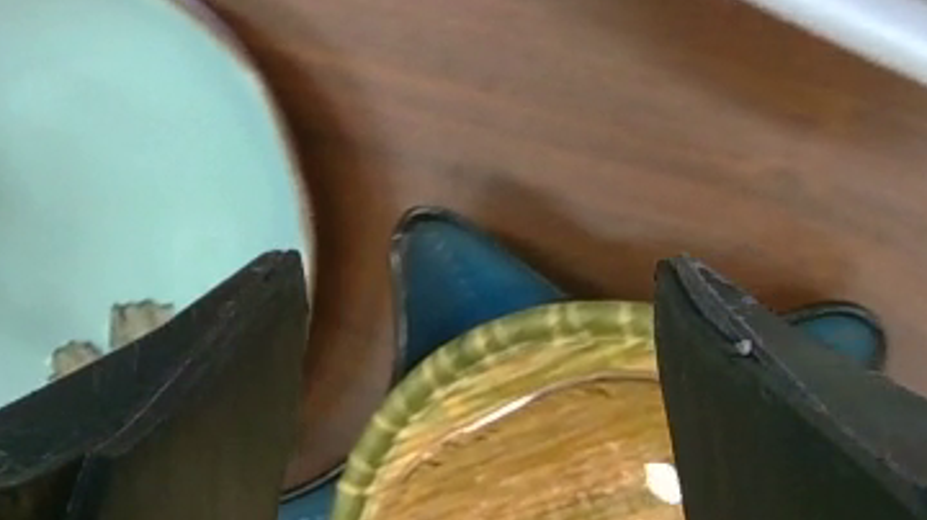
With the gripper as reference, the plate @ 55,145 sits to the left.
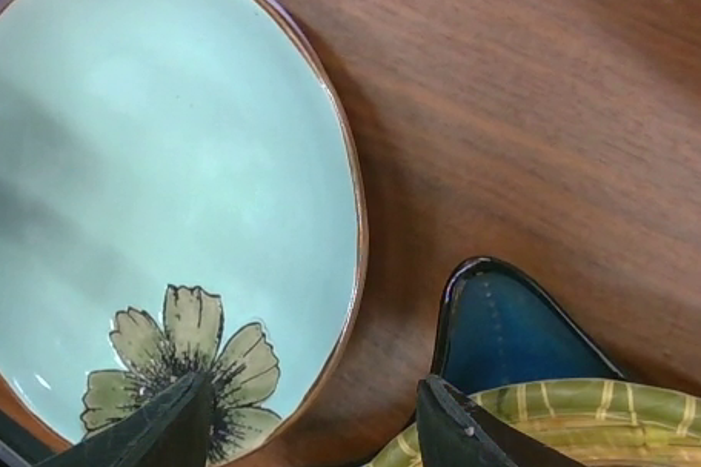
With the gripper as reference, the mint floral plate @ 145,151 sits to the left.
